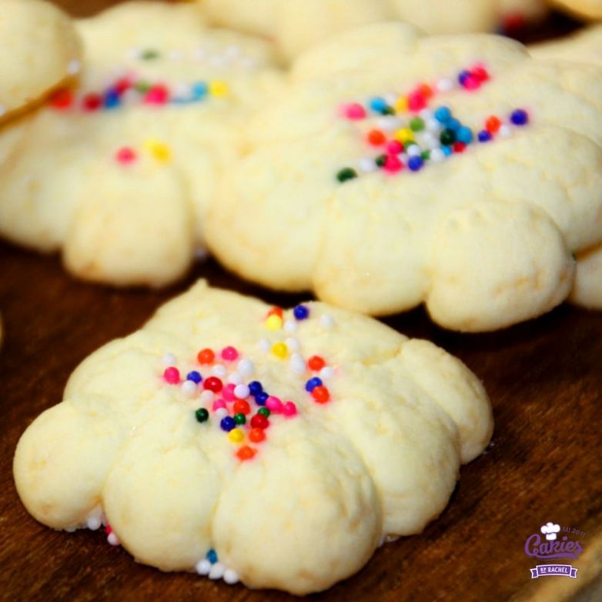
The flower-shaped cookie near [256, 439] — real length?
close to 4.6 centimeters
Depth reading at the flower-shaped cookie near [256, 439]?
About 14.4 centimeters.
